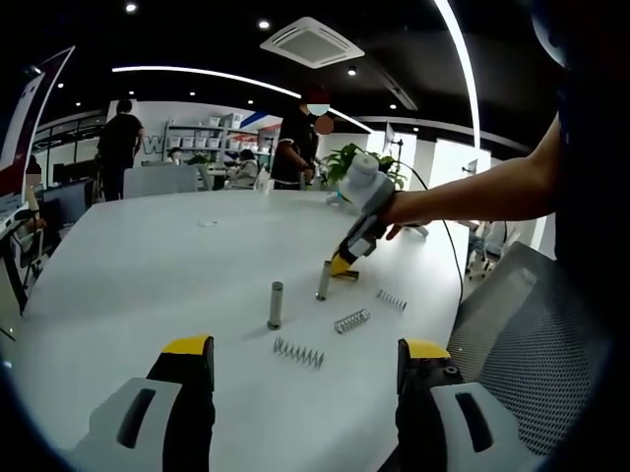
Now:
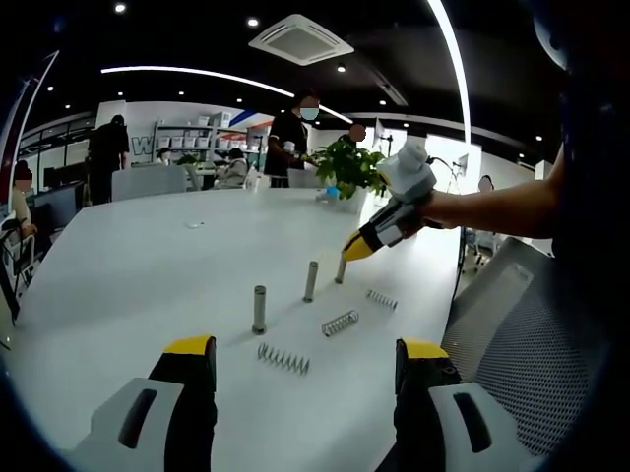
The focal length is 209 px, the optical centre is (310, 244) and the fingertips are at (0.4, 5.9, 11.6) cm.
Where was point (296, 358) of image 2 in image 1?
[311, 352]
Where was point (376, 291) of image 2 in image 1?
[386, 292]
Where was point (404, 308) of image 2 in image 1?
[413, 308]
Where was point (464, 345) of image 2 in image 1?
[469, 346]
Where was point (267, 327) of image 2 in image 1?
[282, 323]
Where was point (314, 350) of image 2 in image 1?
[327, 346]
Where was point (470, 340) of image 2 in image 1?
[475, 342]
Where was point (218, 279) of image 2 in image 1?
[232, 277]
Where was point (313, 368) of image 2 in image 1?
[326, 363]
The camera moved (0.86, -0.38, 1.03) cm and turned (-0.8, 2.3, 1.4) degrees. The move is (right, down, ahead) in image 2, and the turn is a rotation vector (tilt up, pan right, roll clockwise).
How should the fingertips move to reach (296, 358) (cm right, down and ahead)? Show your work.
In image 1: (311, 352)
Lens distortion: large, but it mostly cancels out here
Corrected for the turn = (311, 352) rotated by (0.8, -2.3, -1.4) degrees = (305, 348)
Parallax in y = 348 - 358 = -10 px
Pixels from centre = 348 - 244 = 104 px
Depth = (focal length * move down - pixels from centre * move ahead) / parallax = (209 * (-0.38) - 104 * 1.03) / (-10) = (-79.42 - 107.12) / (-10) = -186.54 / (-10) = 18.7 cm
Right of the camera: about -1.4 cm
Down from the camera: about 11.4 cm
Offset = (right, down, depth) - fingertips = (-1.4, 11.4, 18.7) - (0.4, 5.9, 11.6) = (-1.8, 5.5, 7.1) cm
Between the fingers? no
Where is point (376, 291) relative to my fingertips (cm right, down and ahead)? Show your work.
In image 1: (386, 292)
Lens distortion: small
Corrected for the turn = (386, 292) rotated by (0.8, -2.3, -1.4) degrees = (378, 287)
Parallax in y = 287 - 291 = -4 px, too small to triangulate
Estimated depth: about 33.5 cm
Right of the camera: about 11.1 cm
Down from the camera: about 8.0 cm
Offset = (right, down, depth) - fingertips = (11.1, 8.0, 33.5) - (0.4, 5.9, 11.6) = (10.7, 2.1, 21.9) cm
Between the fingers? no
